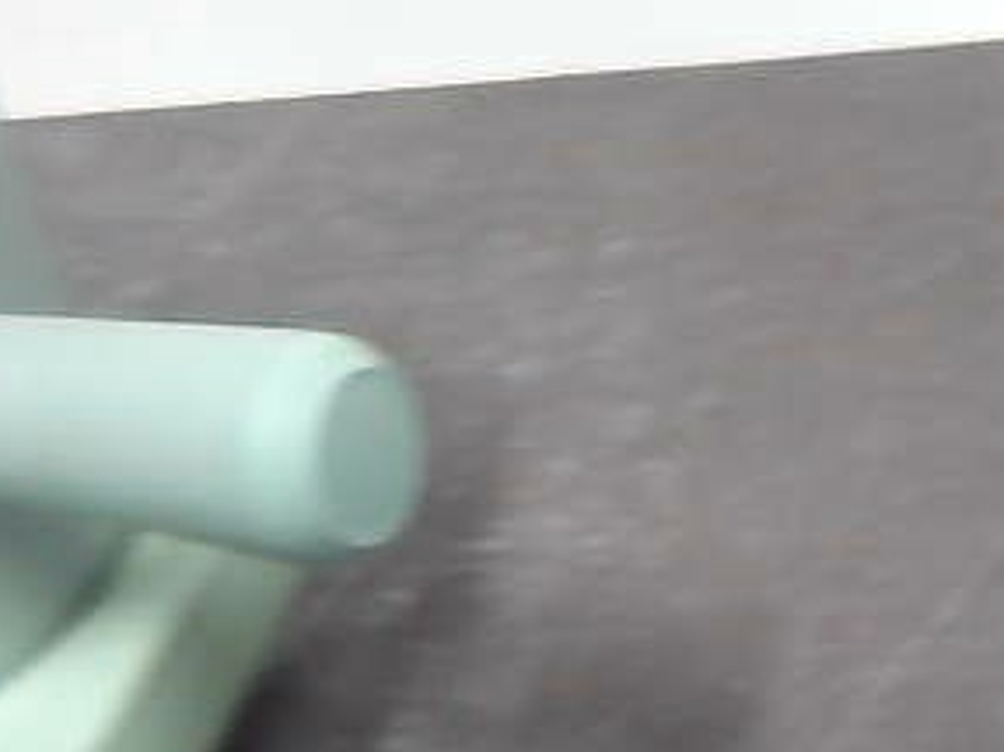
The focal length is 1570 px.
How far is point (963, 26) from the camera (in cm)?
67.6
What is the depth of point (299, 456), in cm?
19.8
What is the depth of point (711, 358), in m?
0.46
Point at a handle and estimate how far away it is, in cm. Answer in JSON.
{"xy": [271, 438], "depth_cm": 19.6}
